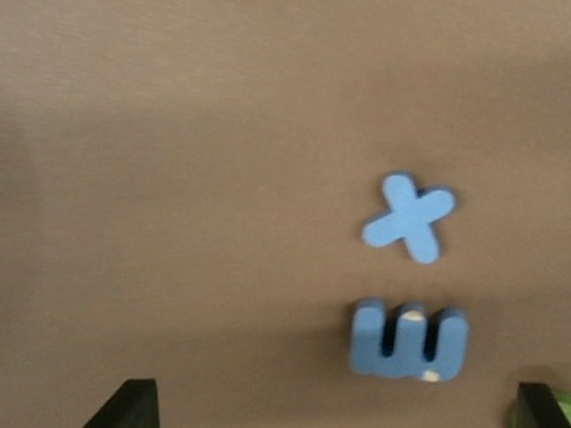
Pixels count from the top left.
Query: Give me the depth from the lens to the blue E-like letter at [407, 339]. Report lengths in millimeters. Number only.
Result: 192
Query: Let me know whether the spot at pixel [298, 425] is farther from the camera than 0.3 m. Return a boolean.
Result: false
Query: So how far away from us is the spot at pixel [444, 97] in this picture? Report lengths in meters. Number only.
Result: 0.179
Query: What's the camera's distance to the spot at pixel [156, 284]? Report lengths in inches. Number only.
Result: 8.3
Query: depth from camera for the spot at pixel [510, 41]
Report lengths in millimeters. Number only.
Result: 172
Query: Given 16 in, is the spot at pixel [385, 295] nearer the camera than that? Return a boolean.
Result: true
